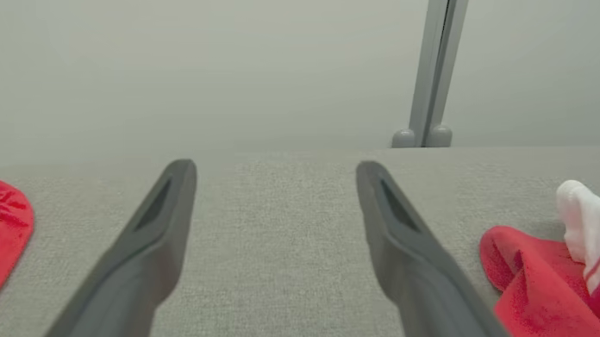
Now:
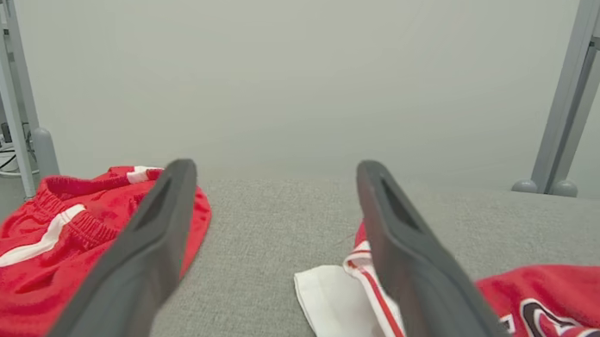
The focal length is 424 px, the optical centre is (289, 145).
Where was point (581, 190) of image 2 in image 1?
[455, 132]
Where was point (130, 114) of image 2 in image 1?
out of view
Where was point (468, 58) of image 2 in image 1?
[335, 12]
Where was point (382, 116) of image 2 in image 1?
[257, 81]
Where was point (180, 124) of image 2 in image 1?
[38, 112]
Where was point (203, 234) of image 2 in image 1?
[16, 256]
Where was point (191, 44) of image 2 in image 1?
[31, 20]
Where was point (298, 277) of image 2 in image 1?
hidden
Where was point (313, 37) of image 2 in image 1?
[170, 1]
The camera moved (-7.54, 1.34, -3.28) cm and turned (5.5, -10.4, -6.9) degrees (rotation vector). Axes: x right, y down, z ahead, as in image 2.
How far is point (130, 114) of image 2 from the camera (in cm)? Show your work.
Match in image 1: out of view, so can't triangulate
Estimated depth: about 81.2 cm
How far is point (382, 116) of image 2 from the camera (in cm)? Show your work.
Match in image 1: (257, 81)
Lens distortion: small
Corrected for the turn = (257, 81) rotated by (-5.5, 10.4, 6.9) degrees = (339, 123)
Parallax in x = 339 - 382 = -43 px
Pixels from centre = 339 - 289 = 50 px
Depth = (focal length * move right - pixels from centre * move ahead) / parallax = (424 * (-7.54) - 50 * (-3.28)) / (-43) = (-3196.96 - (-164)) / (-43) = -3032.96 / (-43) = 70.5 cm
